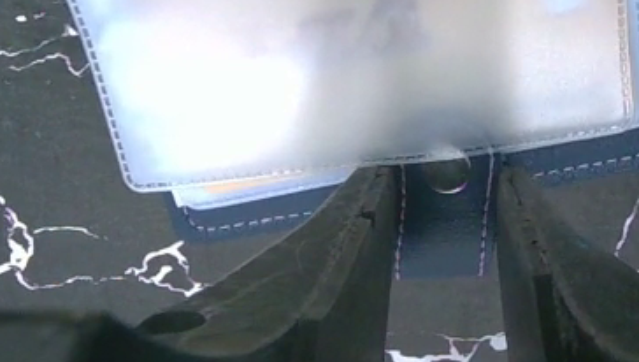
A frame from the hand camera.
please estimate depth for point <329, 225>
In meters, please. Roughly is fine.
approximately 0.11 meters
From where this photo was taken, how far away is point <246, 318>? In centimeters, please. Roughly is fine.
approximately 8 centimeters
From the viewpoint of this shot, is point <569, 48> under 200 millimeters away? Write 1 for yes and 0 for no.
1
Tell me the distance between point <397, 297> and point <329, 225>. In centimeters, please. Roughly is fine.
approximately 7 centimeters
